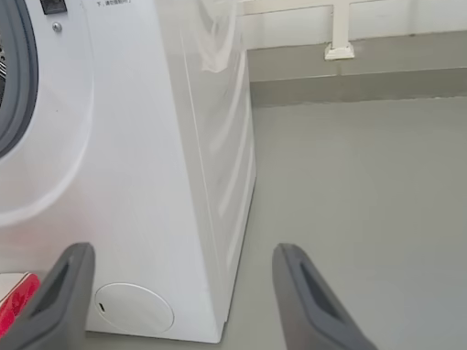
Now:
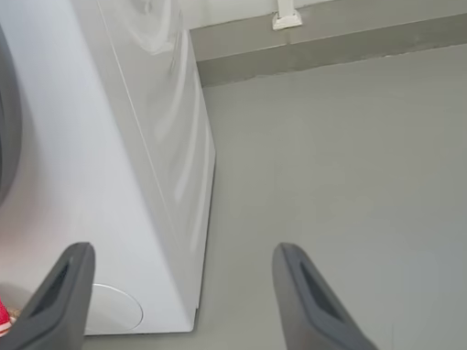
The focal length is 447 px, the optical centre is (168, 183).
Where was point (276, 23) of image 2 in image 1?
[328, 53]
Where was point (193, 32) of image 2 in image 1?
[249, 53]
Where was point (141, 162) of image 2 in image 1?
[196, 174]
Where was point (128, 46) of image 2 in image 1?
[197, 63]
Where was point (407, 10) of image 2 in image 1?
[460, 55]
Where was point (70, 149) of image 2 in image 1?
[133, 154]
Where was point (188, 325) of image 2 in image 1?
[215, 337]
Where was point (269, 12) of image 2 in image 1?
[323, 41]
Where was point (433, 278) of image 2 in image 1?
[465, 323]
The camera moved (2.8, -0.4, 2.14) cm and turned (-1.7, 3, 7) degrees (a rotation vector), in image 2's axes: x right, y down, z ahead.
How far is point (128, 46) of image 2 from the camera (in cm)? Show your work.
Same point in image 1: (197, 63)
Lens distortion: small
With the camera's turn undone = (197, 63) rotated by (1.7, -3, -7) degrees = (158, 48)
Disparity in x = 158 - 128 = 30 px
Pixels from centre = 158 - 168 = -10 px
Depth = (focal length * move right - pixels from centre * move ahead) / disparity = (447 * 2.8 - (-10) * 2.14) / 30 = (1251.6 - (-21.4)) / 30 = 1273 / 30 = 42.4 cm
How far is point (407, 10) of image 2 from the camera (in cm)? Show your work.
Same point in image 1: (460, 55)
Lens distortion: too large to triangulate
Estimated depth ≈ 98.0 cm
